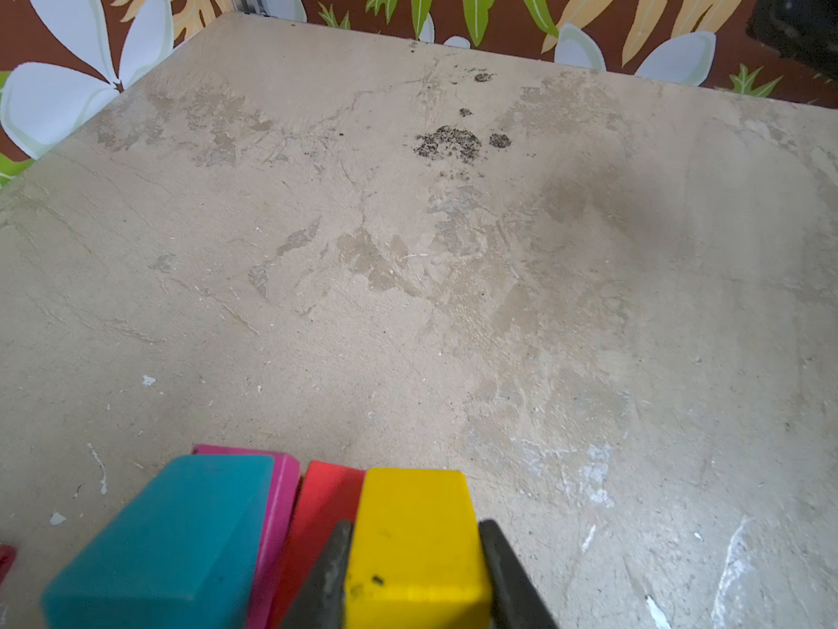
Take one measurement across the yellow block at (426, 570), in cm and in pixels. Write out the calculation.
Real size ≈ 2.9 cm
Endpoints: (347, 568), (486, 573)
Apparent size = √((486 - 347)² + (573 - 568)²) = 139 px
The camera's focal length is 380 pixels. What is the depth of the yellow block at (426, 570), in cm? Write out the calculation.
Depth = focal length · real size / apparent size = 380 · 2.9 / 139 = 7.9 cm
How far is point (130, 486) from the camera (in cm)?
19.0
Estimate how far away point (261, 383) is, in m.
0.217
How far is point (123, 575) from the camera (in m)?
0.074
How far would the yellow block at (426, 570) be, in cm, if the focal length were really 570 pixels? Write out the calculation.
Depth = focal length · real size / apparent size = 570 · 2.9 / 139 = 11.9 cm
